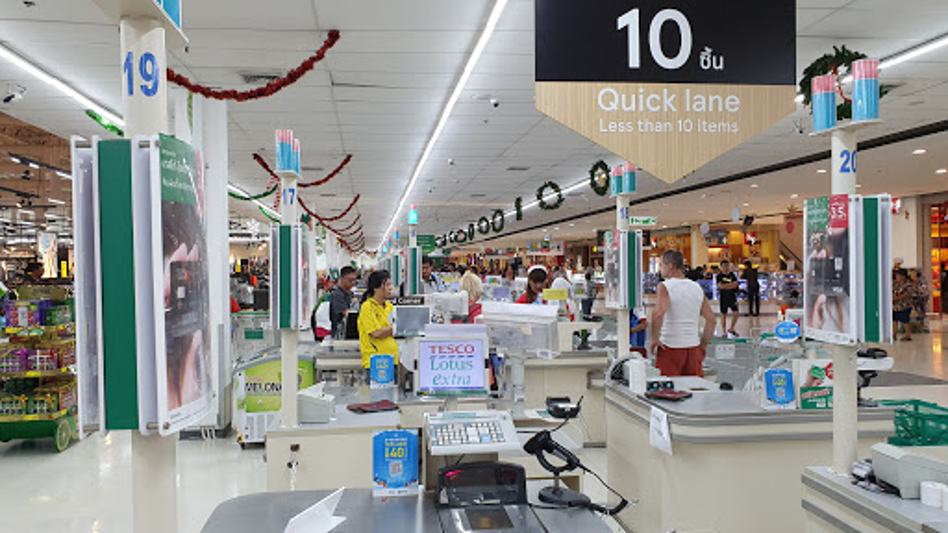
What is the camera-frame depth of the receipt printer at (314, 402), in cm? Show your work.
Edges: (320, 381), (320, 423)
Physical span across the view ≈ 22.6 cm
Apparent span = 423 - 381 = 42 px
Focal length ≈ 710 px
Distance from the camera = focal length * physical span / apparent span = 710 * 22.6 / 42 = 382.0 cm
